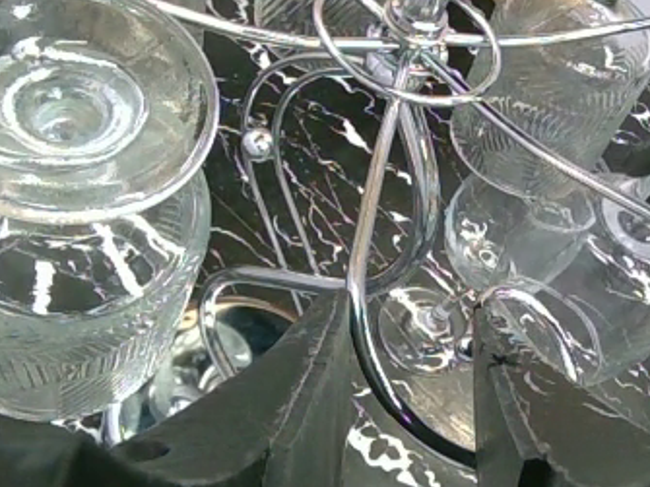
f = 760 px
Quick one: depth of the point at (326, 464)? Give it in centimeters. Don't use digits.
Answer: Ten centimetres.
Looking at this photo, what's the depth of the point at (196, 129)? Give it in centimeters. Don't use digits.
Answer: Sixteen centimetres.
Give me the range from the camera to the point at (14, 68). Give it in centimeters. Don't use digits.
Answer: Fifteen centimetres.
So how far away from us is the point at (165, 163) in this picture? Give it in centimeters. Don't use digits.
Answer: Fifteen centimetres.
For the point at (608, 468) and the point at (317, 99), whose distance to the camera is larger?
Answer: The point at (317, 99).
Quick check: how far is the point at (196, 129) from the point at (326, 464)? Give it in centimeters. Don't use digits.
Answer: Eight centimetres.
